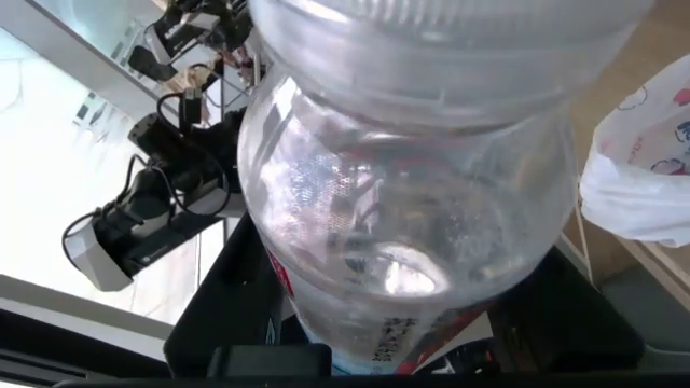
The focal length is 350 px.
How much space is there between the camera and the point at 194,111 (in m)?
0.479

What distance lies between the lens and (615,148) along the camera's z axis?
18.55 inches

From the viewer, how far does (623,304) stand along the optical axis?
2.974 ft

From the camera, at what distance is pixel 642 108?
0.462 metres

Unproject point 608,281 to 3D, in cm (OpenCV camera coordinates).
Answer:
(71.4, 24.5, 95.5)

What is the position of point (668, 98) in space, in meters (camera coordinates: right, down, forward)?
(0.420, -0.122, 0.458)

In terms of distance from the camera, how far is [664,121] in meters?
0.458

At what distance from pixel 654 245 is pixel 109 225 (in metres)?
0.723

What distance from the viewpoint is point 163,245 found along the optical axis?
54.7 centimetres

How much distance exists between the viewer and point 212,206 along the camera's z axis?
0.518m

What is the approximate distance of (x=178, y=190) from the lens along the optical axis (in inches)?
19.21

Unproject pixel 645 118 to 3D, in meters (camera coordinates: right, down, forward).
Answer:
(0.394, -0.098, 0.462)

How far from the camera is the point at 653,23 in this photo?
0.591 metres
